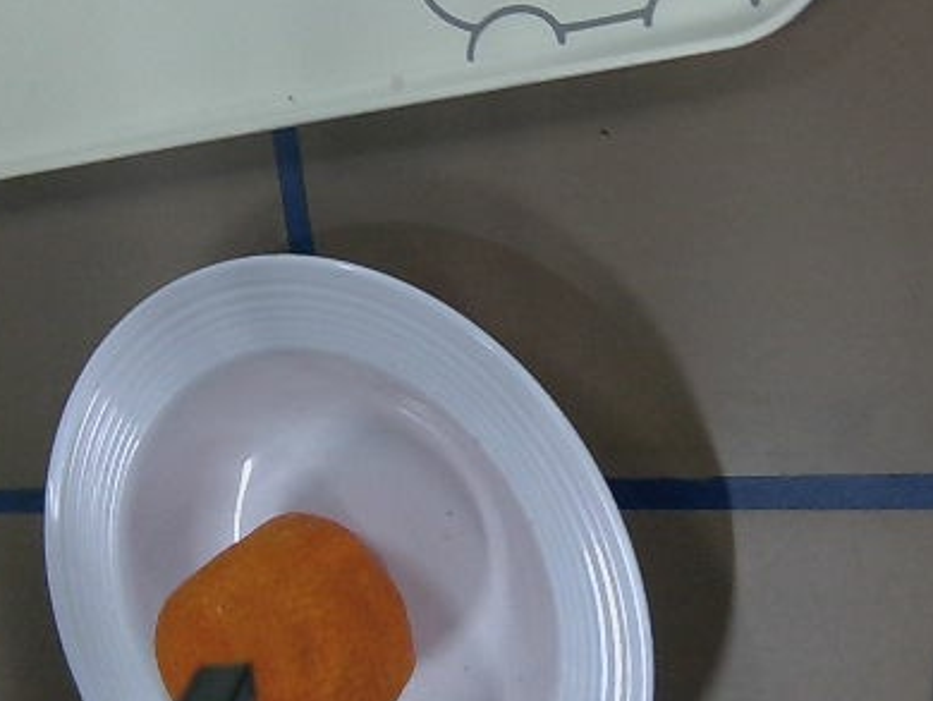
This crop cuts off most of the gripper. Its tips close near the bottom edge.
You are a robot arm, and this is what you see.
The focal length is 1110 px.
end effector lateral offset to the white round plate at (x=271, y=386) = 8.8 centimetres to the left
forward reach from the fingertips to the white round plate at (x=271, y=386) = 19.4 centimetres
